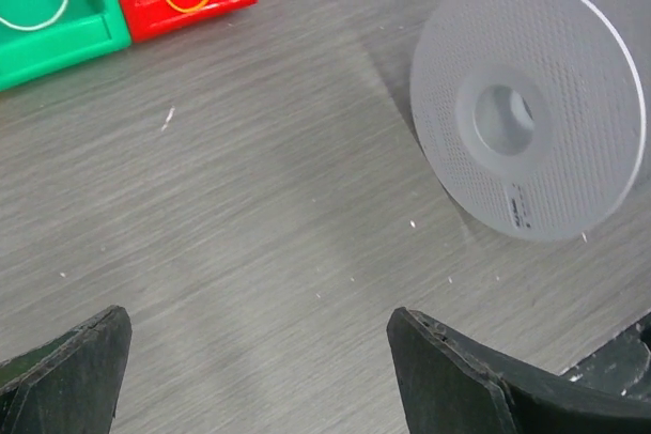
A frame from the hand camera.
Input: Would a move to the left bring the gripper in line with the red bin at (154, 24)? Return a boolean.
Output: True
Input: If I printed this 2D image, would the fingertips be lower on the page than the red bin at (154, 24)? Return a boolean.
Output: True.
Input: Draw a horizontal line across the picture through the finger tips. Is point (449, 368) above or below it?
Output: In the picture, point (449, 368) is below the finger tips.
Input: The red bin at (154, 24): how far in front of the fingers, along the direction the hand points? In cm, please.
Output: Still 31.3 cm.
